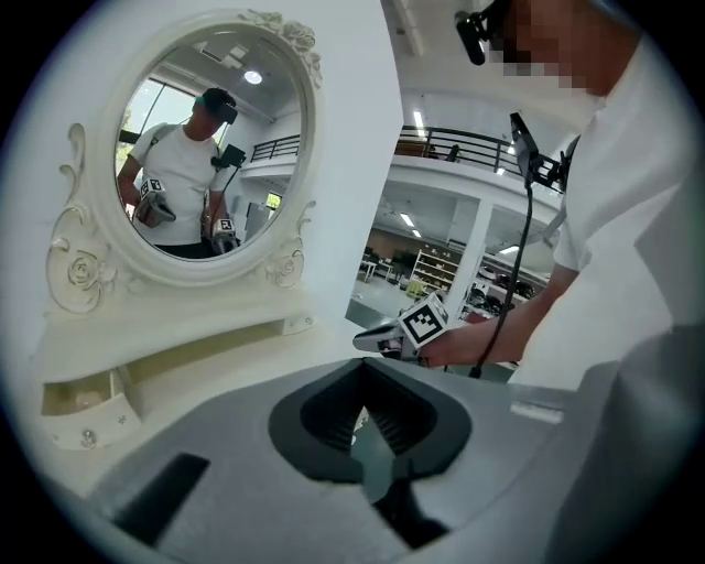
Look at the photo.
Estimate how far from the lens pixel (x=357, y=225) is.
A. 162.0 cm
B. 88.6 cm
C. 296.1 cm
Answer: B. 88.6 cm
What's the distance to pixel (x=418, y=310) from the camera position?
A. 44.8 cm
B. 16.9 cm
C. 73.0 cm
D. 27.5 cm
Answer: D. 27.5 cm
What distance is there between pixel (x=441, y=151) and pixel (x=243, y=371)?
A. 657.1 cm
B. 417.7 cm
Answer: B. 417.7 cm
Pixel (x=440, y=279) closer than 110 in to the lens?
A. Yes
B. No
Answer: B. No
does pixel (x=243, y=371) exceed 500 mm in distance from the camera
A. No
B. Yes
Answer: A. No
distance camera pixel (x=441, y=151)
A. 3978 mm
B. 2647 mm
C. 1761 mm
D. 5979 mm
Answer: B. 2647 mm
